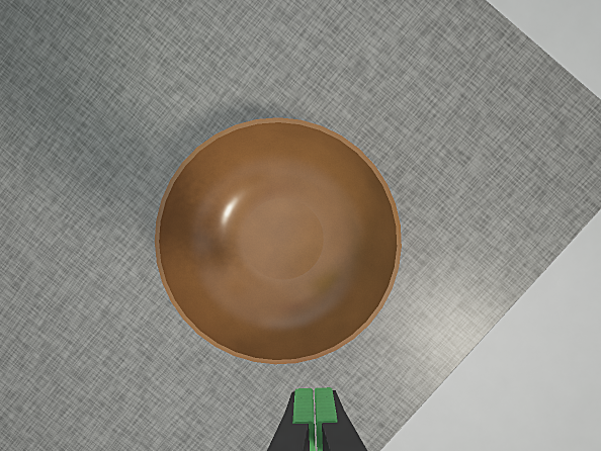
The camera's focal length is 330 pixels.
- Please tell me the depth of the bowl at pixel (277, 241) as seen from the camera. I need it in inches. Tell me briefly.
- Close to 10.5 inches.
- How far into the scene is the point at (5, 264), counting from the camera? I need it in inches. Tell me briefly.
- Estimated at 10.9 inches.
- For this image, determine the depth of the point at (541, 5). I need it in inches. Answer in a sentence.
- The camera is 43.9 inches from the point at (541, 5).
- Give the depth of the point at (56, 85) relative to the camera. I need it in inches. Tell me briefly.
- 10.7 inches or so.
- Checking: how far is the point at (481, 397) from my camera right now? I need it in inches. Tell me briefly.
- Looks like 45.4 inches.
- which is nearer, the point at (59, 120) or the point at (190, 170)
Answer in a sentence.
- The point at (190, 170) is in front.
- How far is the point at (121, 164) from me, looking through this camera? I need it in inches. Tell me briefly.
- Somewhere near 10.7 inches.
